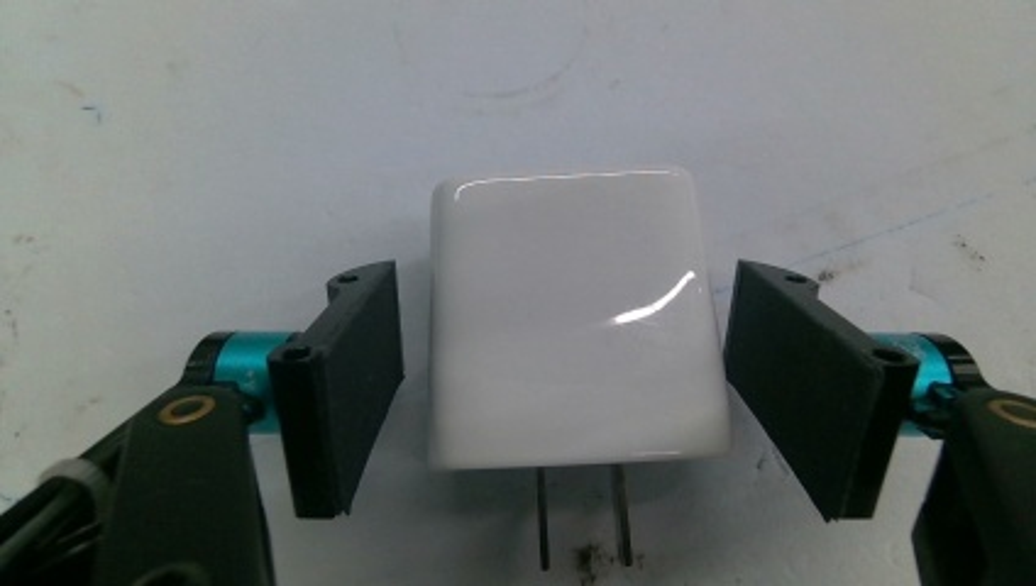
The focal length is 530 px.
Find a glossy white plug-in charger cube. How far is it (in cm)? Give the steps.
Location: (580, 382)
Endpoints: (566, 173), (581, 461)
Size in pixels = √((581 − 566)² + (461 − 173)²) = 288 px
Physical size ≈ 4.7 cm
Depth = focal length × physical size ÷ size in pixels = 530 × 4.7 ÷ 288 = 8.6 cm
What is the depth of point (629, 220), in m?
0.088
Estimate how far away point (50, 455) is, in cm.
10.6
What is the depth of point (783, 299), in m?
0.076
